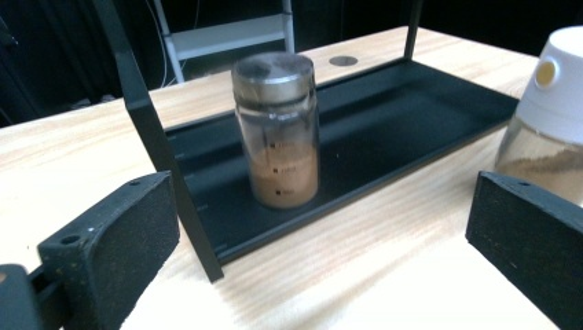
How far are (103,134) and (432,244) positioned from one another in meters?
0.393

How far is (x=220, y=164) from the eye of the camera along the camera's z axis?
0.297m

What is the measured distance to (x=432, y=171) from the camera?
28.5 cm

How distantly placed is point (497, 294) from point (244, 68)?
22.5 centimetres

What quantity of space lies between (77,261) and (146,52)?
6.643ft

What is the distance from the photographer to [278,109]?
0.195m

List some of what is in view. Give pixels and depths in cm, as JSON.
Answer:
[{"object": "metal lid", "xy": [274, 79], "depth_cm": 18.6}]

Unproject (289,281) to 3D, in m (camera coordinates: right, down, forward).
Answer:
(-0.001, 0.082, 0.210)

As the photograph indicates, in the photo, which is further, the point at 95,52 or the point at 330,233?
the point at 95,52

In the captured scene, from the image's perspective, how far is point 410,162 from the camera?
0.278 metres

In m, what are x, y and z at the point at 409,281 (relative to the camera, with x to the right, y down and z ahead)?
(0.082, 0.080, 0.207)

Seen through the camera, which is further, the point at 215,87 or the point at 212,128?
the point at 215,87

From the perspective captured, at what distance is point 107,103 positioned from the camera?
0.452m

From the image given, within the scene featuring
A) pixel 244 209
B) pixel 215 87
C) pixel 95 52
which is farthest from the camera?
pixel 95 52

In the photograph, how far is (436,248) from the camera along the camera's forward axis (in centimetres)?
22.5

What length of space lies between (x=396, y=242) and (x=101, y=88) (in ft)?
6.797

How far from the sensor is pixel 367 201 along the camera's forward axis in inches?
10.39

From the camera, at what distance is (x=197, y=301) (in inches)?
7.83
